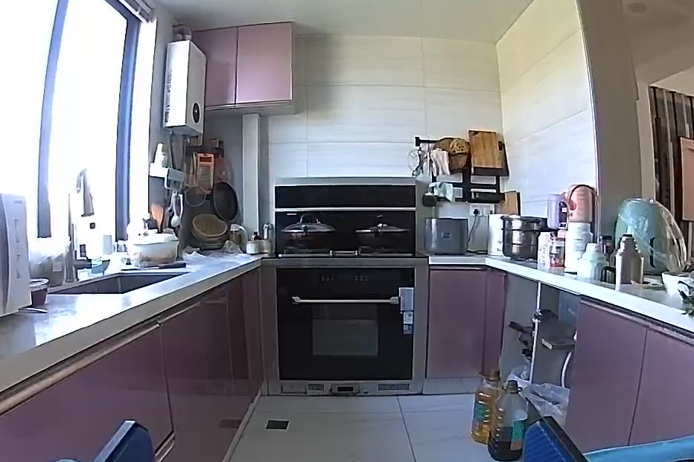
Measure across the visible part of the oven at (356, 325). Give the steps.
True size ≈ 90.4 cm
Endpoints: (265, 325), (426, 325)
Size in the image = 426 - 265 = 161 px
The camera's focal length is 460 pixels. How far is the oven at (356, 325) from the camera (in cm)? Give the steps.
Depth = focal length · true size / size in the image = 460 · 90.4 / 161 = 258.3 cm
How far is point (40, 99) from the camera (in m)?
1.416
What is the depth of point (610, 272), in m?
1.383
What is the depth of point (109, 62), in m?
1.970
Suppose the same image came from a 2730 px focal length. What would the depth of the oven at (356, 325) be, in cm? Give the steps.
Depth = focal length · true size / size in the image = 2730 · 90.4 / 161 = 1532.9 cm
